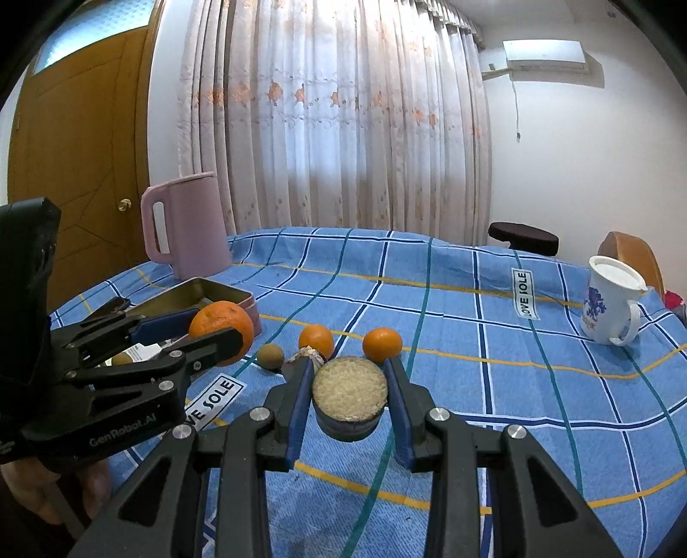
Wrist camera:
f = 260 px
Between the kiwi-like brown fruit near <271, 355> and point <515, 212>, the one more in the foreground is the kiwi-like brown fruit near <271, 355>.
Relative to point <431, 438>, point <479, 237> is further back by 2114 mm.
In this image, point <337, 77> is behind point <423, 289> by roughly 644 mm.
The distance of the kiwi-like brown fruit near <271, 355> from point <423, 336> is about 164 mm.
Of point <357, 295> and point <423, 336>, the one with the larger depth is point <357, 295>.
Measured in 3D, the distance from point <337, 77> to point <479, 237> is 1822 mm.
